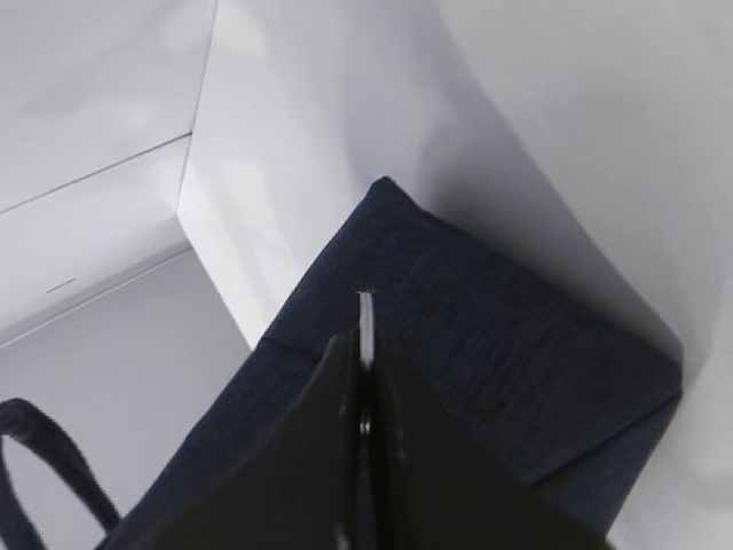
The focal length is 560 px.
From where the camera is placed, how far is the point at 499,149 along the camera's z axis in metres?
0.222

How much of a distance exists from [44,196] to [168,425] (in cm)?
61.3

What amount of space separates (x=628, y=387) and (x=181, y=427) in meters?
0.982

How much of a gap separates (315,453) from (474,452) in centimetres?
2.1

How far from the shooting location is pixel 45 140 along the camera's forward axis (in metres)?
0.433

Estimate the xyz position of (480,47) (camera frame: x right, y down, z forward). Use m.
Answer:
(0.040, -0.075, 0.205)

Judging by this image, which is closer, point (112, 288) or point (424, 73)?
point (424, 73)

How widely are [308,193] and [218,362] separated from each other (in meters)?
0.745

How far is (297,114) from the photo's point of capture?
1.169 ft

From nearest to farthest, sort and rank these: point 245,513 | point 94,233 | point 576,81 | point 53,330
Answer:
point 245,513, point 576,81, point 94,233, point 53,330

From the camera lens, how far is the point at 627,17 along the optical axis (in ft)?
0.514

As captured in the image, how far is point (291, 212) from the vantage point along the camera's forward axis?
0.452 m

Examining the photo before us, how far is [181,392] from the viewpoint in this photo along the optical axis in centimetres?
104.0

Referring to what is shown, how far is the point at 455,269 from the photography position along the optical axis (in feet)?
0.670

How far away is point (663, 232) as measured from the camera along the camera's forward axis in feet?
0.594

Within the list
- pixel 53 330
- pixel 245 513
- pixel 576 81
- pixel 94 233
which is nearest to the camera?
pixel 245 513

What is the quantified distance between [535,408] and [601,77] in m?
0.105

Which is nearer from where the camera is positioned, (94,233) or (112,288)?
(94,233)

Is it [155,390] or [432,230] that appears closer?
[432,230]

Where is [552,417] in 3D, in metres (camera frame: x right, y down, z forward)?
(0.058, 0.052, 0.179)

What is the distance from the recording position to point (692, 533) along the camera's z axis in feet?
0.791

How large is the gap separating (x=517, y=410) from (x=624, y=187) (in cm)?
8.1

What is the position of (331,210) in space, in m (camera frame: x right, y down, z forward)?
(-0.026, -0.030, 0.383)
